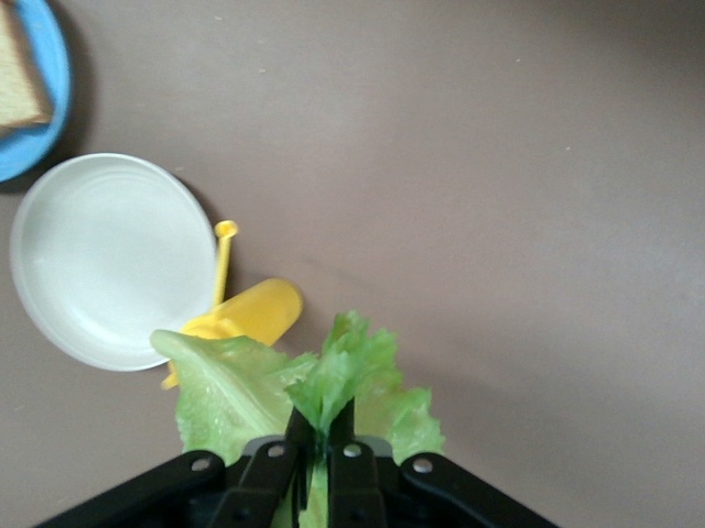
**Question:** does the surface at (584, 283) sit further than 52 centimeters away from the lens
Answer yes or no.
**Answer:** No

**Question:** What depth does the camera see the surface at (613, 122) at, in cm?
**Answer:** 33.7

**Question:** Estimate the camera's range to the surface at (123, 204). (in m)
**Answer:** 0.384

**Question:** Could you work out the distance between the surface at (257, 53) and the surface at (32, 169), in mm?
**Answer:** 241

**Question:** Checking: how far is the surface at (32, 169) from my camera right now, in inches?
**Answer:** 15.6

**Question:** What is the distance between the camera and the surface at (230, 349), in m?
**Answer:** 0.168

